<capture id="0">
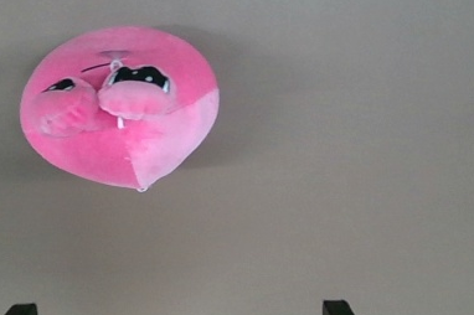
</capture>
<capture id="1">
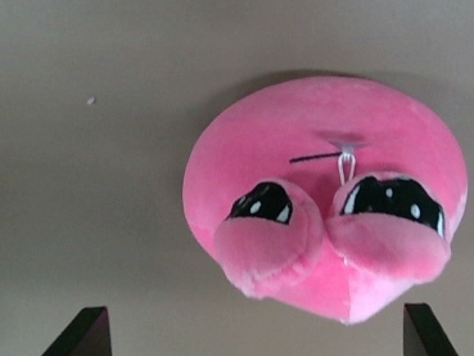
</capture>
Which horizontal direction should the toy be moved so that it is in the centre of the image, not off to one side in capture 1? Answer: Left
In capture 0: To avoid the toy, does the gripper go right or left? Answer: Right
